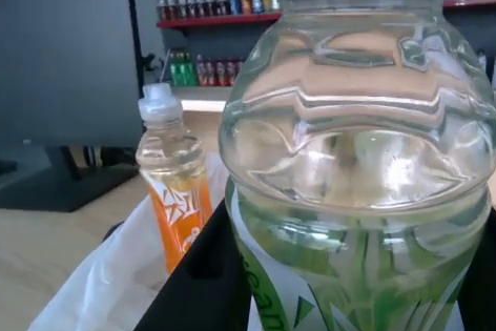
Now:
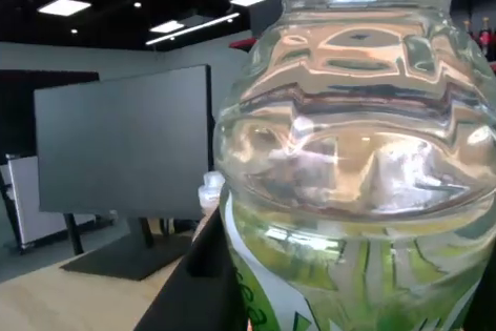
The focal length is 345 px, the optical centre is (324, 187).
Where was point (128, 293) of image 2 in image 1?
[59, 225]
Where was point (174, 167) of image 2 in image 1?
[99, 91]
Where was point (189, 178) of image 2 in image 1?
[118, 103]
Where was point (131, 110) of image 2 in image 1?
[36, 22]
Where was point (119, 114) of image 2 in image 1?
[19, 25]
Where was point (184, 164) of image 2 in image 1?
[110, 87]
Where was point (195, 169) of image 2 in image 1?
[124, 93]
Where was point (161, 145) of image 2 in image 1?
[80, 65]
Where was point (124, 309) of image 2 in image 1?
[59, 239]
